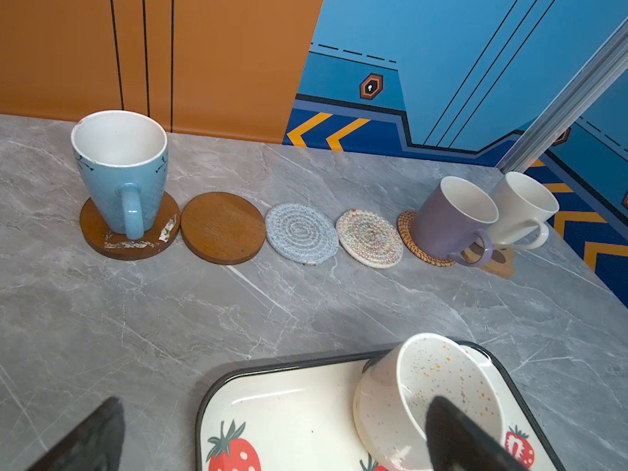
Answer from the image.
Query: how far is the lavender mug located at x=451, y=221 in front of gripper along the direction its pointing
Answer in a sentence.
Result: The along-axis distance from the fingertips to the lavender mug located at x=451, y=221 works out to 32 cm.
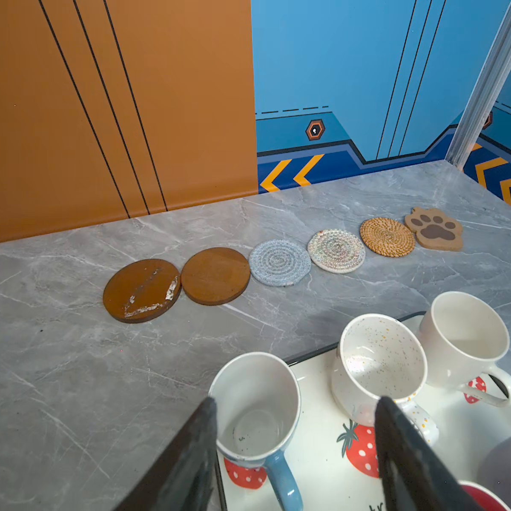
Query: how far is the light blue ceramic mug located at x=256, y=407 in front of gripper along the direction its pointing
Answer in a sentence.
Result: The along-axis distance from the fingertips to the light blue ceramic mug located at x=256, y=407 works out to 16 cm.
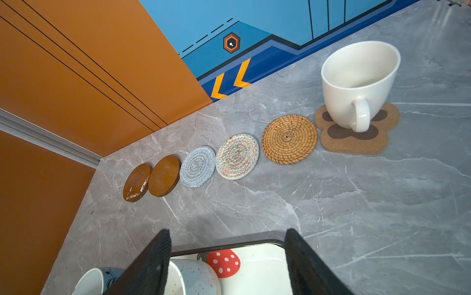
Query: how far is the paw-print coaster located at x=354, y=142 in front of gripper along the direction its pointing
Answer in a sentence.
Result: The along-axis distance from the fingertips to the paw-print coaster located at x=354, y=142 works out to 18 cm.
